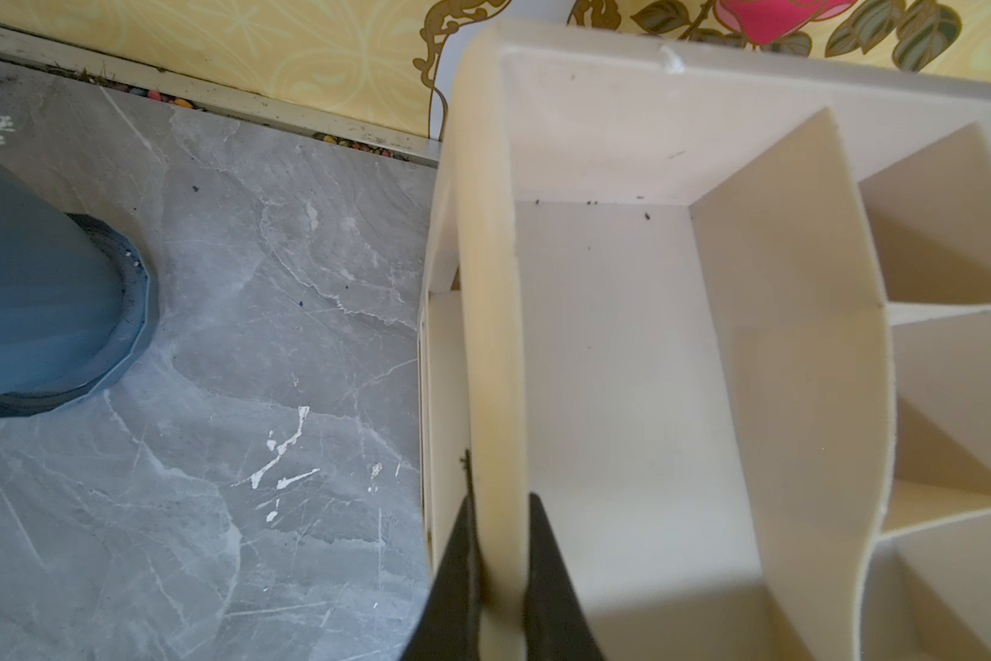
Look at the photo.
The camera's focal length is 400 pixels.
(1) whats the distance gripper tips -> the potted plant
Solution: 27.1 centimeters
